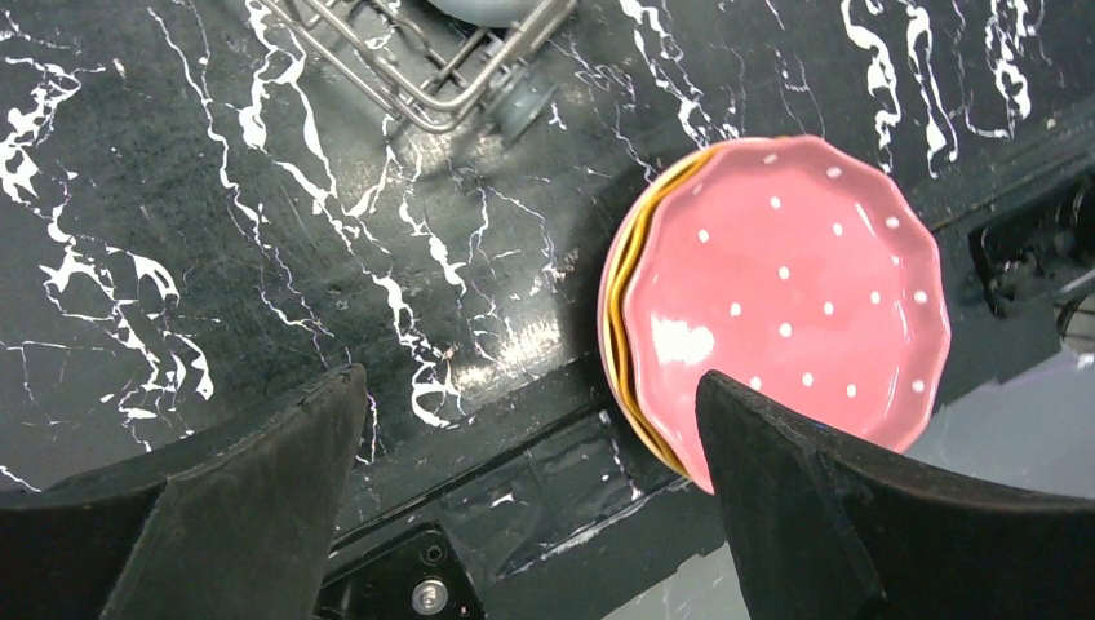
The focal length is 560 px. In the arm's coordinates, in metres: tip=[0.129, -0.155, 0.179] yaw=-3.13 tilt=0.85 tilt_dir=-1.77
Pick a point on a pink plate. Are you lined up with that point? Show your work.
Pink plate: at (785, 291)
Spot straight below the gripper: (462, 332)
Error right in the picture ~ 0.172 m
Error up in the picture ~ 0.025 m
Picture right, in the arm's axes = (cos(yaw), sin(yaw)) = (cos(-3.13), sin(-3.13)) = (-1.000, -0.012)
Picture up, in the arm's axes = (-sin(yaw), cos(yaw)) = (0.012, -1.000)
Move = error right * picture right + error up * picture up = 0.172 * (-1.000, -0.012) + 0.025 * (0.012, -1.000) = (-0.172, -0.027) m
Goal = tip + move = (0.129, -0.155) + (-0.172, -0.027) = (-0.043, -0.182) m
Length of the move = sqrt((-0.172)**2 + (-0.027)**2) = 0.174 m
Lined up (within 0.02 m)? 0.174 >= 0.02, so no
